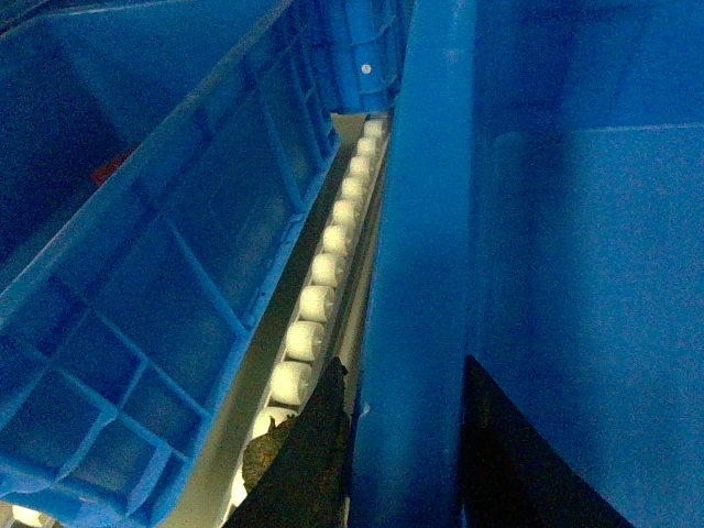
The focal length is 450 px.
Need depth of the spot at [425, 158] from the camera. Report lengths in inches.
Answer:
3.7
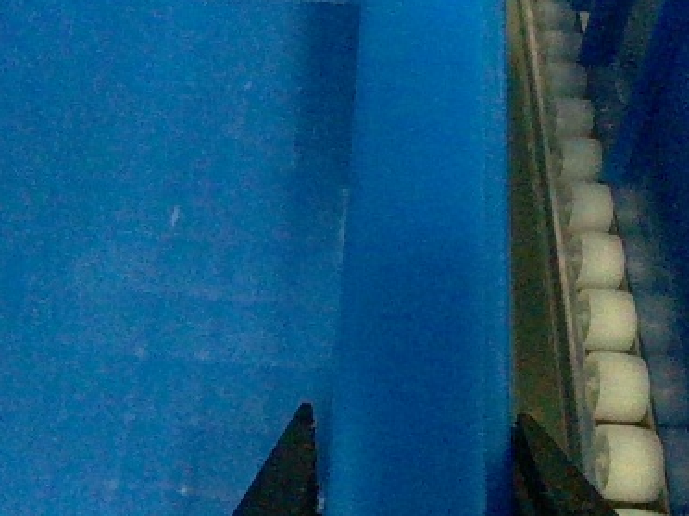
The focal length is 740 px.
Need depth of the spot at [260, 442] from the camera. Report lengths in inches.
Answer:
8.8
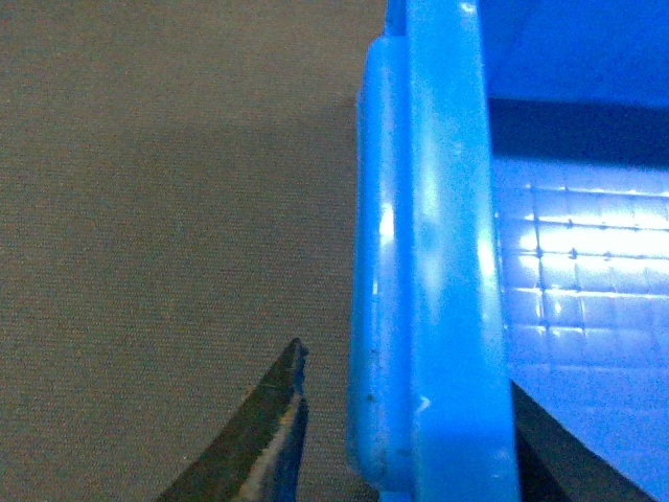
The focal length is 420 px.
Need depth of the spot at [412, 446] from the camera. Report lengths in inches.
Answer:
2.5
